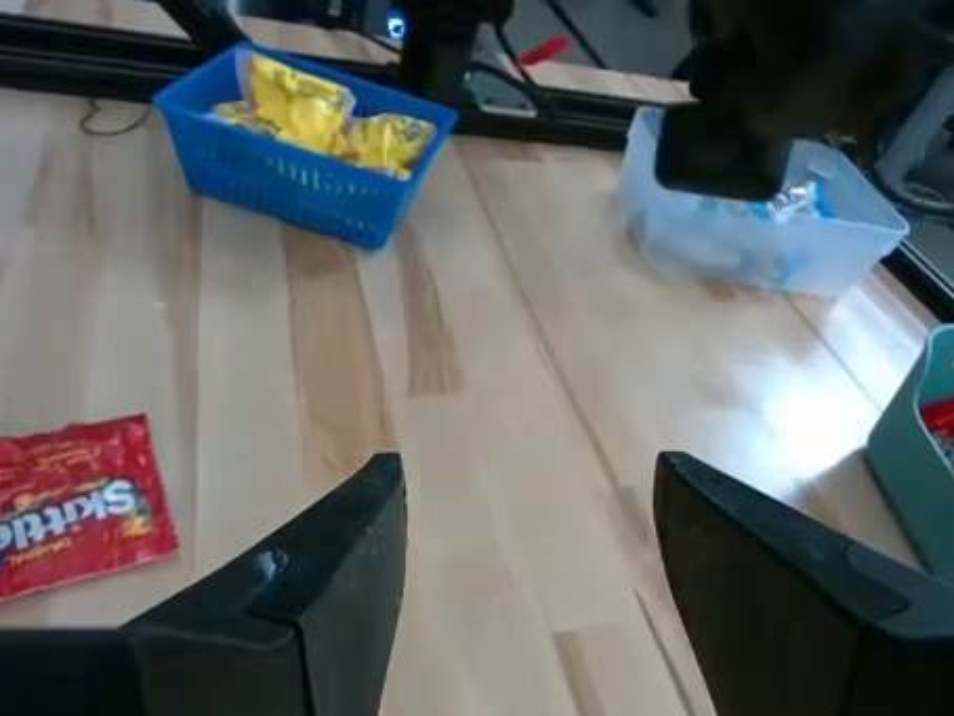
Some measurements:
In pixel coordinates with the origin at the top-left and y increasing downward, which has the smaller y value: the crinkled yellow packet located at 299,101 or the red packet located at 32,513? The crinkled yellow packet.
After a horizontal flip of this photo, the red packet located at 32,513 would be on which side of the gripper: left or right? Right.
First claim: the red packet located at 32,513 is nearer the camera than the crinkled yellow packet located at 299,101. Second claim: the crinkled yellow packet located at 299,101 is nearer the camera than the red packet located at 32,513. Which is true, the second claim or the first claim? The first claim.
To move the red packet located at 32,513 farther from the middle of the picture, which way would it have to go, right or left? Left.
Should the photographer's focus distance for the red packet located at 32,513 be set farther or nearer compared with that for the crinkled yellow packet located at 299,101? Nearer.
